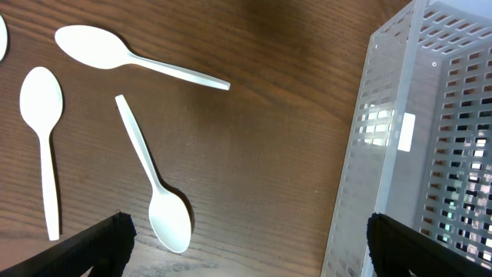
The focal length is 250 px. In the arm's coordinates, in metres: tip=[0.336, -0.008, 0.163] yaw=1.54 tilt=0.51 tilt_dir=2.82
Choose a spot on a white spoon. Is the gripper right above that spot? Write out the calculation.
White spoon: pixel (41, 98)
Where the gripper would land: (219, 175)
Gap right in the image ≈ -0.176 m
Gap up in the image ≈ 0.076 m
Image right, in the arm's axes = (cos(yaw), sin(yaw)) = (cos(1.54), sin(1.54)) = (0.031, 1.000)
Image up, in the arm's axes = (-sin(yaw), cos(yaw)) = (-1.000, 0.031)
Move = gap right · image right + gap up · image up = -0.176 · (0.031, 1.000) + 0.076 · (-1.000, 0.031) = (-0.081, -0.174) m
Target = tip + move = (0.336, -0.008) + (-0.081, -0.174) = (0.255, -0.182) m
Length of the move = √((-0.081)² + (-0.174)²) = 0.192 m
Lined up (within 0.02 m)? 0.192 ≥ 0.02, so no
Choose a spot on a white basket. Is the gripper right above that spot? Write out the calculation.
White basket: pixel (424, 104)
Where the gripper would land: (219, 175)
Gap right in the image ≈ 0.248 m
Gap up in the image ≈ 0.087 m
Image right, in the arm's axes = (cos(yaw), sin(yaw)) = (cos(1.54), sin(1.54)) = (0.031, 1.000)
Image up, in the arm's axes = (-sin(yaw), cos(yaw)) = (-1.000, 0.031)
Move = gap right · image right + gap up · image up = 0.248 · (0.031, 1.000) + 0.087 · (-1.000, 0.031) = (-0.079, 0.251) m
Target = tip + move = (0.336, -0.008) + (-0.079, 0.251) = (0.257, 0.243) m
Length of the move = √((-0.079)² + 0.251²) = 0.263 m
Lined up (within 0.02 m)? 0.263 ≥ 0.02, so no
